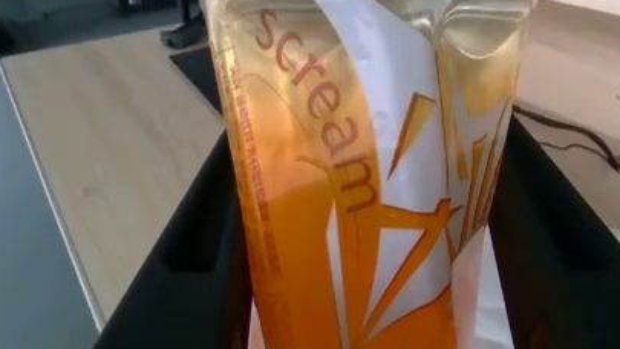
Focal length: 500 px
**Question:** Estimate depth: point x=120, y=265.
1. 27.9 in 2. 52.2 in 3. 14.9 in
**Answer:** 3

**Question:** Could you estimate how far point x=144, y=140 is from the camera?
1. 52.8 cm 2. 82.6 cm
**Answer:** 1

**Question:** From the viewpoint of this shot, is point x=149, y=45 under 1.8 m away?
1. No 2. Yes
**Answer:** 2

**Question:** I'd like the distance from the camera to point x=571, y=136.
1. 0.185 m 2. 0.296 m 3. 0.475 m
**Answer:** 3

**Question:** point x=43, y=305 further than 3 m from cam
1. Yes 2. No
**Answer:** 2

